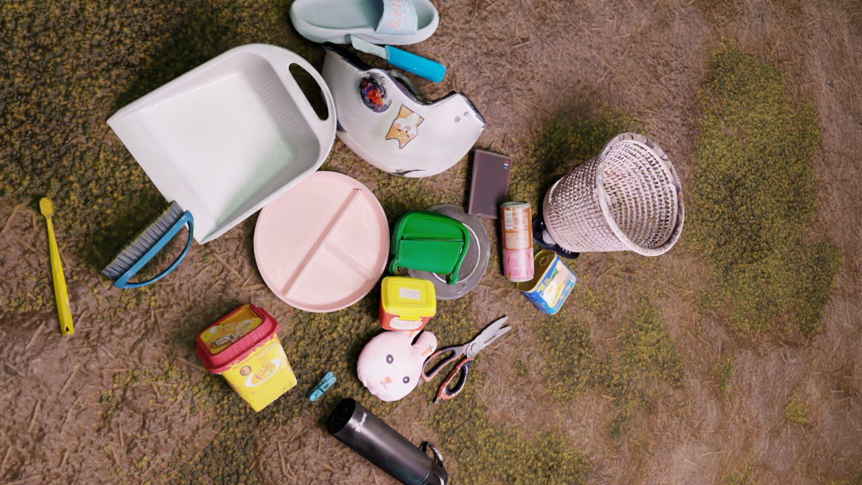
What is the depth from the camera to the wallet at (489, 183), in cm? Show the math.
Edge pixels: (493, 152), (485, 217)
True span across the line of sight ≈ 12.4 cm
Span in the image = √((493 − 485)² + (217 − 152)²) = 65 px
Focal length ≈ 620 px
Distance from the camera = focal length × true span ÷ span in the image = 620 × 12.4 ÷ 65 = 118.3 cm
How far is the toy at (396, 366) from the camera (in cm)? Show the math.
Edge pixels: (363, 348), (437, 348)
True span across the line of sight ≈ 12.9 cm
Span in the image = 437 − 363 = 74 px
Distance from the camera = focal length × true span ÷ span in the image = 620 × 12.9 ÷ 74 = 108.1 cm
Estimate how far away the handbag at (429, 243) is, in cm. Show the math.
Edge pixels: (391, 237), (467, 251)
True span across the line of sight ≈ 13.3 cm
Span in the image = √((467 − 391)² + (251 − 237)²) = 77 px
Distance from the camera = focal length × true span ÷ span in the image = 620 × 13.3 ÷ 77 = 107.1 cm
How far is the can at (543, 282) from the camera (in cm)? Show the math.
Edge pixels: (561, 260), (533, 304)
True span across the line of sight ≈ 10.3 cm
Span in the image = √((561 − 533)² + (304 − 260)²) = 52 px
Distance from the camera = focal length × true span ÷ span in the image = 620 × 10.3 ÷ 52 = 122.8 cm
